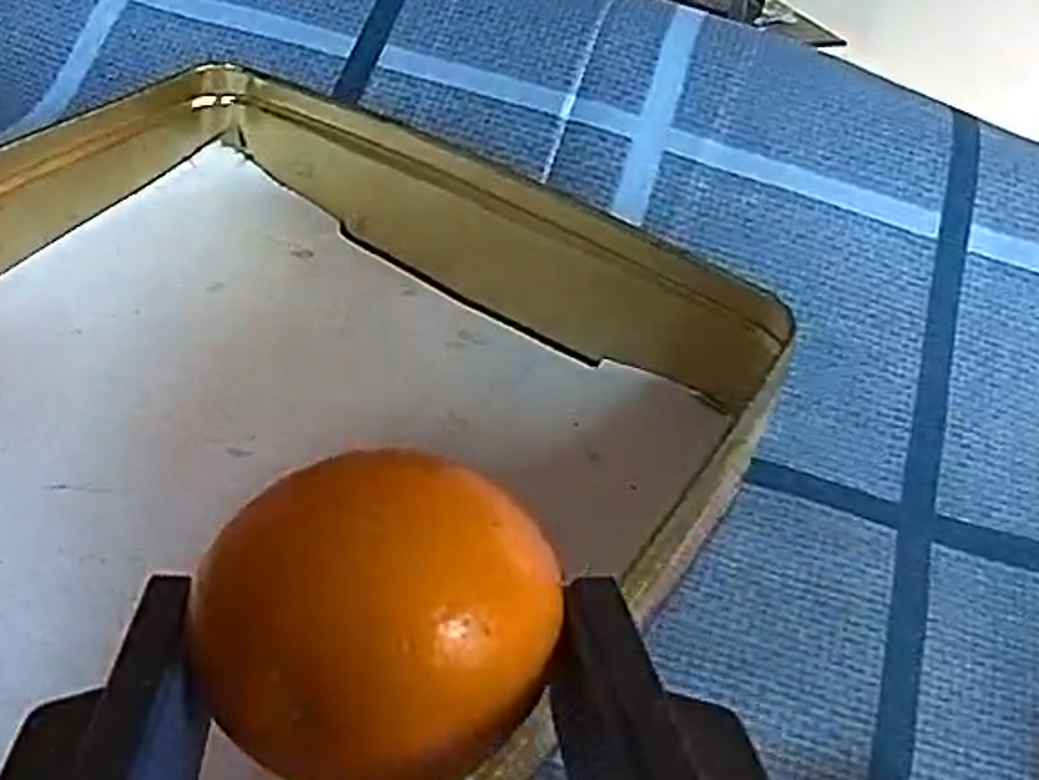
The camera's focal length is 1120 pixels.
the gold tin tray at [577, 278] ↔ the orange at [376, 614] distance:
208 mm
the orange at [376, 614] camera range:
96 mm
depth at the gold tin tray:
294 mm
width of the orange at [376, 614]:
35 mm
